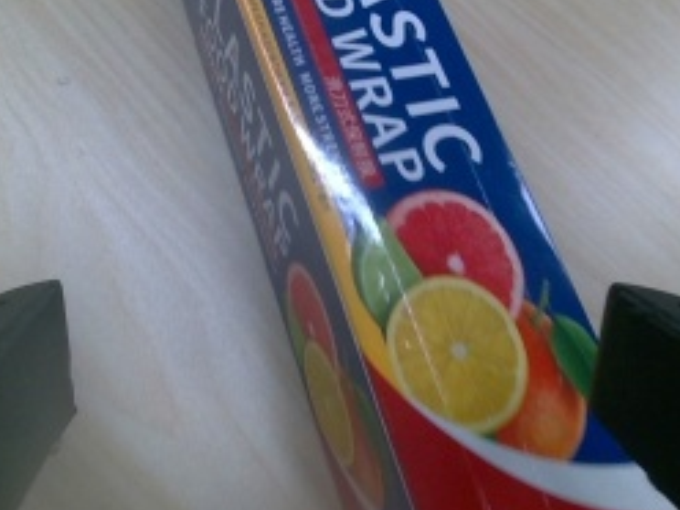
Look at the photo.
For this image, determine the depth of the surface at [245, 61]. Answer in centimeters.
15 centimeters

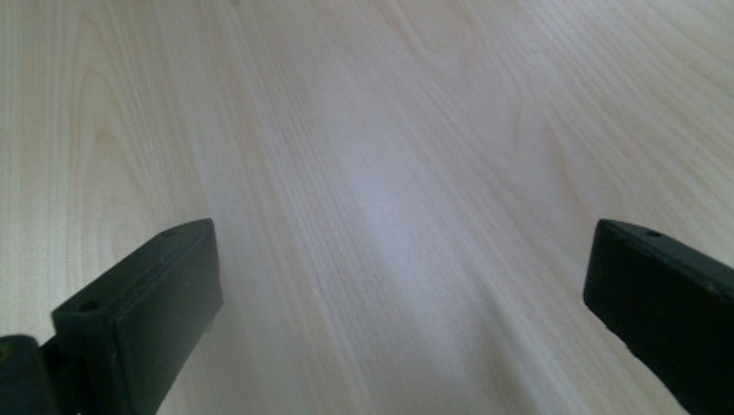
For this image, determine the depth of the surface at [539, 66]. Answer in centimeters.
18 centimeters

